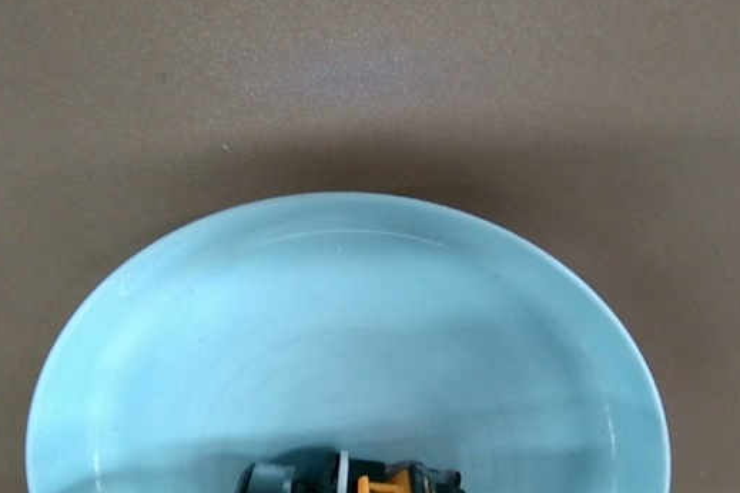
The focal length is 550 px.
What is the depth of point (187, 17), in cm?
13.2
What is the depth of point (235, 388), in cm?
16.4
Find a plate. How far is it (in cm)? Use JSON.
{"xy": [378, 327], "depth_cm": 15.9}
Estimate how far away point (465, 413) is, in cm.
17.0
